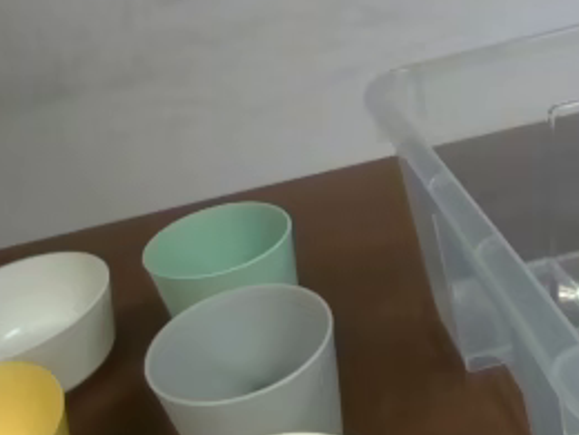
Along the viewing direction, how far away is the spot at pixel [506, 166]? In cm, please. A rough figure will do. 40
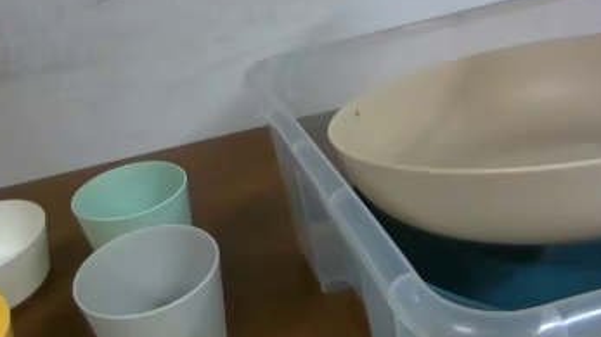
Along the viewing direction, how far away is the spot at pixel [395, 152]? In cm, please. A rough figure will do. 37
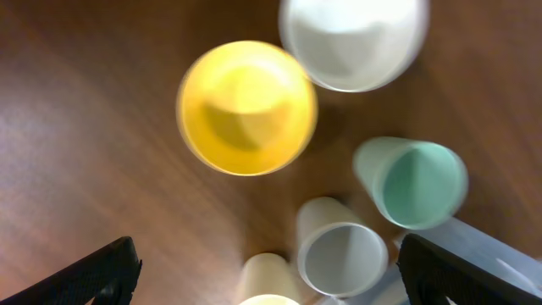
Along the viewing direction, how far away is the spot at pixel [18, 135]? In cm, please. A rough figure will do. 29
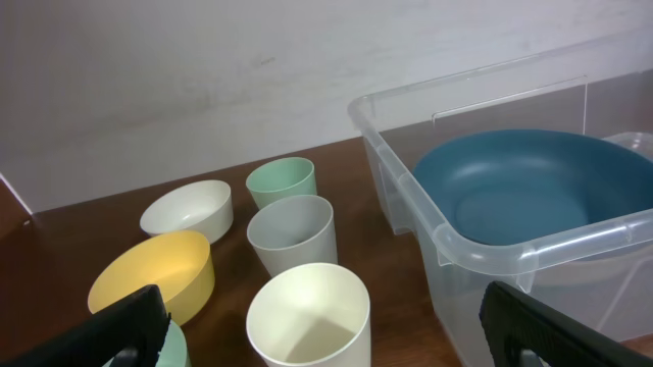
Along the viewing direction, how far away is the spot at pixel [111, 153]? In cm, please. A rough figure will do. 60
